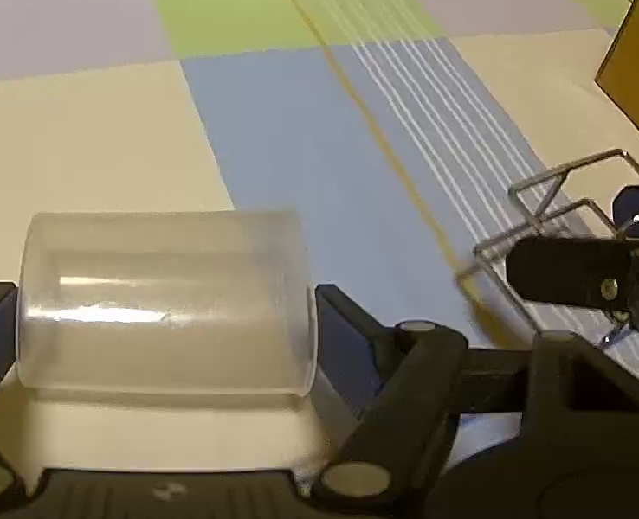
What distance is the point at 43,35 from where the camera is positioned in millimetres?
240

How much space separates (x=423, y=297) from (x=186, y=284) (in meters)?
0.097

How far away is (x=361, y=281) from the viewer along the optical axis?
21.2 cm

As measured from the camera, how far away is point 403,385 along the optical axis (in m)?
0.091

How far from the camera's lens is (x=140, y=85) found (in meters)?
0.238

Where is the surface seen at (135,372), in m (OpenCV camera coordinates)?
(-0.040, 0.026, 0.142)

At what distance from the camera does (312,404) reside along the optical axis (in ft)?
0.596

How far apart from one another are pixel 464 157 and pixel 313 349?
0.146 m

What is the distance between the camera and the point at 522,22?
0.355 m

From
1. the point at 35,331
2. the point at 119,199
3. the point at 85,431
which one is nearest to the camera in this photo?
the point at 35,331

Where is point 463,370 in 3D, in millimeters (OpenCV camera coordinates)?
(23, 18, 101)

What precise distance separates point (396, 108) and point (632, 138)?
0.142 m

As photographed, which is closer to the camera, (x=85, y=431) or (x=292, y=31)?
(x=85, y=431)

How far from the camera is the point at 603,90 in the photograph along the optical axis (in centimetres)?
33.1

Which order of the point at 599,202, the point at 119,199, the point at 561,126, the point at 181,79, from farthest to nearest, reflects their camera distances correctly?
the point at 561,126, the point at 599,202, the point at 181,79, the point at 119,199

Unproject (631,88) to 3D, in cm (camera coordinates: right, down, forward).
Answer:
(17.4, -8.2, 31.5)

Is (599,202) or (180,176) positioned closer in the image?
(180,176)

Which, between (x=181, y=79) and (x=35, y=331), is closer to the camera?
(x=35, y=331)

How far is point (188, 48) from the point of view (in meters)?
0.259

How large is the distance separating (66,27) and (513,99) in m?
0.212

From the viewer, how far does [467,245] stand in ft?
0.770

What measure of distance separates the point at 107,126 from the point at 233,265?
0.341ft

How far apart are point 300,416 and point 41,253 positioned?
0.084 meters
